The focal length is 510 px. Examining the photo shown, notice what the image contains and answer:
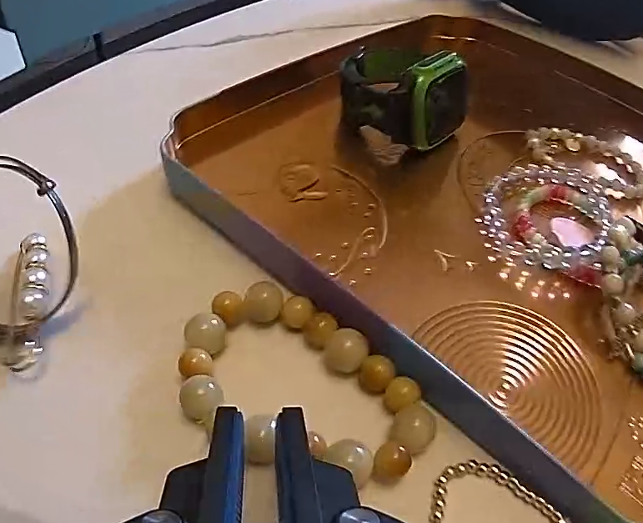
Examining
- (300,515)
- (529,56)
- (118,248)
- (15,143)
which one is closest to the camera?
(300,515)

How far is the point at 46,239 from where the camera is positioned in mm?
194

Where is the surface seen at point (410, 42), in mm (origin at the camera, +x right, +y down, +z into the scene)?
(61, -143, 313)

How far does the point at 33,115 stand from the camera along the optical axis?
0.901 ft

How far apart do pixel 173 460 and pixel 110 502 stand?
0.072 feet

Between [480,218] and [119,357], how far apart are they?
0.475 feet

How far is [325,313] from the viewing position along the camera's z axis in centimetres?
16.0

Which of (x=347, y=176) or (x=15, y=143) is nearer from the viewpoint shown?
(x=347, y=176)

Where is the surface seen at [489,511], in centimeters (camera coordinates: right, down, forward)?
(4.7, 6.6, 12.1)

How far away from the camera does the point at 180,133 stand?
0.220m

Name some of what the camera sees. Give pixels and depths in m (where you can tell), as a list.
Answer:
- thin gold chain (536,501)
- copper tray (303,265): 0.160 m
- green watch (408,103): 0.207 m
- yellow bead bracelet (345,349)

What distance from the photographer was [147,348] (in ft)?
0.515

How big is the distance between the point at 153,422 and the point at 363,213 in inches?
4.37

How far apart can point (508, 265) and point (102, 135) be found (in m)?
0.209

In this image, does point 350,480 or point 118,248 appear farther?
point 118,248

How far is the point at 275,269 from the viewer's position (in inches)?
6.86

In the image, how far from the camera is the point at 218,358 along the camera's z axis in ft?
0.509

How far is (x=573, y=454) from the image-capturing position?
132 millimetres
